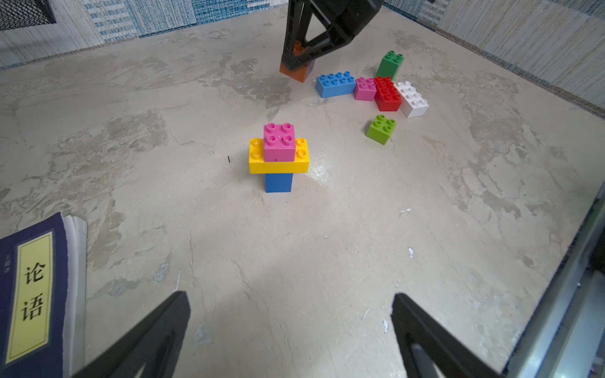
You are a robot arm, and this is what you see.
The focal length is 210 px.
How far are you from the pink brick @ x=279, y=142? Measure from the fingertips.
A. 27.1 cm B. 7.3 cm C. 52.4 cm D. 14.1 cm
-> D. 14.1 cm
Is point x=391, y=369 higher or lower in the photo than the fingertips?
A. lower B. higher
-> A. lower
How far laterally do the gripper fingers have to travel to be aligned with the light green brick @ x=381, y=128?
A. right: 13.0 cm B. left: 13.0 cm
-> A. right: 13.0 cm
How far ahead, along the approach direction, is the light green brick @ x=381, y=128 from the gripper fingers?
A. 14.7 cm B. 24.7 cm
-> B. 24.7 cm
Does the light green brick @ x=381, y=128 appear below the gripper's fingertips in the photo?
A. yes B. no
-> B. no
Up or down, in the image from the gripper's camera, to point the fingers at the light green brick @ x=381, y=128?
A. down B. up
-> B. up
